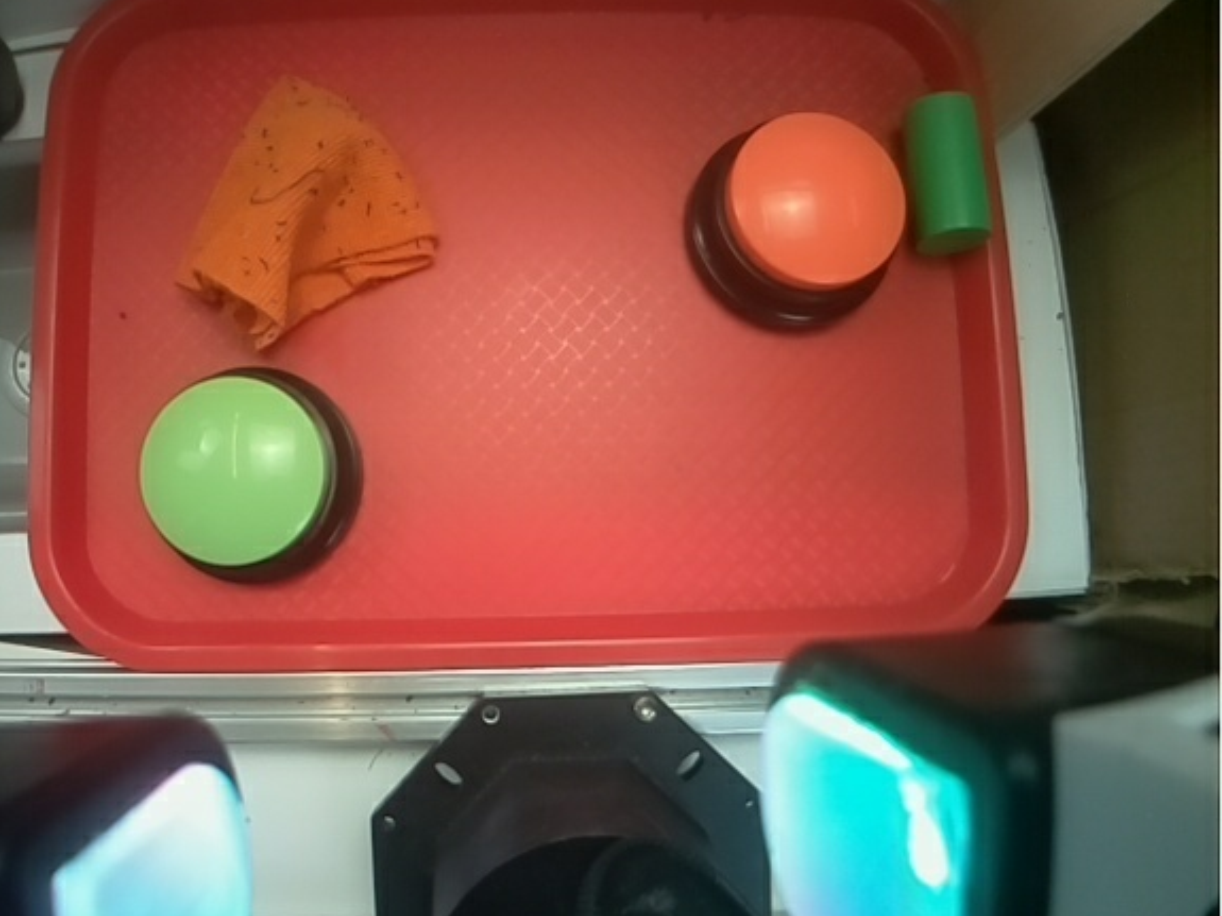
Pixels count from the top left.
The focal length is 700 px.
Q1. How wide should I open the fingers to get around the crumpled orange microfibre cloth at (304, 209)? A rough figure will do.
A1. I'd estimate 0.10 meters.

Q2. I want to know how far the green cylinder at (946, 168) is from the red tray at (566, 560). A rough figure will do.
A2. 0.23 meters

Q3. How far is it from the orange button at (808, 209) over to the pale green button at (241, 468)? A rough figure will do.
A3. Straight line: 0.24 meters.

